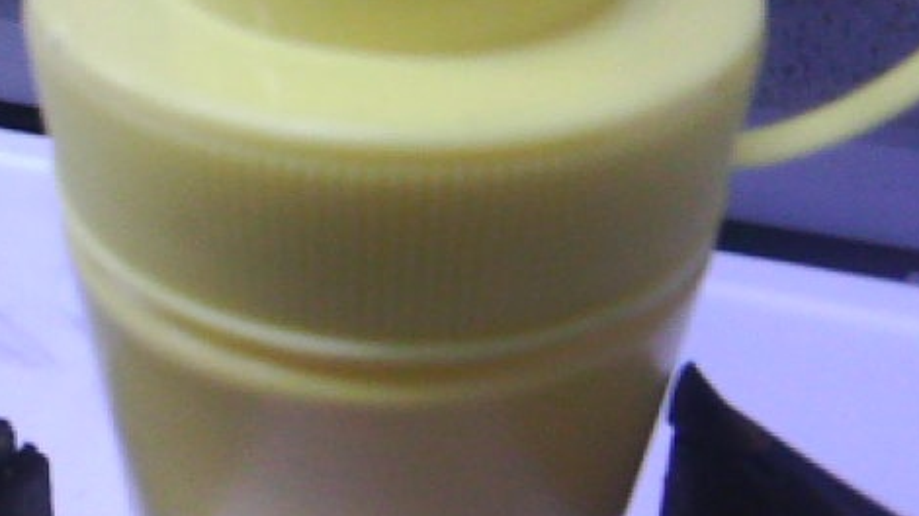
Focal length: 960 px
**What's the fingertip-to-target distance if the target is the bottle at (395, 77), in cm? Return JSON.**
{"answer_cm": 6.0}

